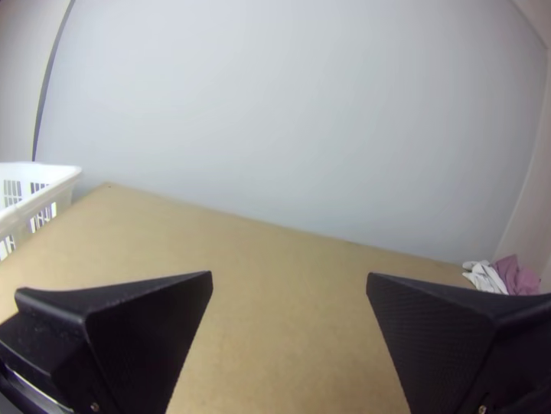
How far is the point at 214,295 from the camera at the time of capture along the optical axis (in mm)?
302

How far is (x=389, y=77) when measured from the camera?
0.617 metres

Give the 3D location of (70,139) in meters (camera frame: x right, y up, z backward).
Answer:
(-0.580, 0.193, -0.562)

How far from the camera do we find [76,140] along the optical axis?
1.860ft

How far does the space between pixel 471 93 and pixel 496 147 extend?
0.259 meters

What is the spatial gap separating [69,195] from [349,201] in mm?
677

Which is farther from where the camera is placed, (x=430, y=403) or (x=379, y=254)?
(x=379, y=254)

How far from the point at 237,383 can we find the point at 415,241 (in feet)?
2.598

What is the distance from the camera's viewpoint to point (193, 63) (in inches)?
21.96

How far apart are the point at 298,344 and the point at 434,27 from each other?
0.909m

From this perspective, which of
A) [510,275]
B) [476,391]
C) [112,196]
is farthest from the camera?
[510,275]

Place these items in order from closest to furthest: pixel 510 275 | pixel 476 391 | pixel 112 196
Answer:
pixel 476 391, pixel 112 196, pixel 510 275

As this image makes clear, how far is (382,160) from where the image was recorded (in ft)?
2.269

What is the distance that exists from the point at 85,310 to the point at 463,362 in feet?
0.280

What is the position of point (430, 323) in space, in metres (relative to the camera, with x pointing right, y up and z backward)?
(0.043, -0.032, -0.059)

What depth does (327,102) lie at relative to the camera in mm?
625

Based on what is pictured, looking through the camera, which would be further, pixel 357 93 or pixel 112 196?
pixel 357 93

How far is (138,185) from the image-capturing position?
62.6 cm

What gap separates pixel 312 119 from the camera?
2.083 ft

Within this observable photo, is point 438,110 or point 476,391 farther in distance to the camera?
point 438,110

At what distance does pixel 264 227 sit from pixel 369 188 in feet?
1.124

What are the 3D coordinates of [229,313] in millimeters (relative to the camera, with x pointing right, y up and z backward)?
(-53, -120, -280)

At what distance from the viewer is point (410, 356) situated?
0.218 ft
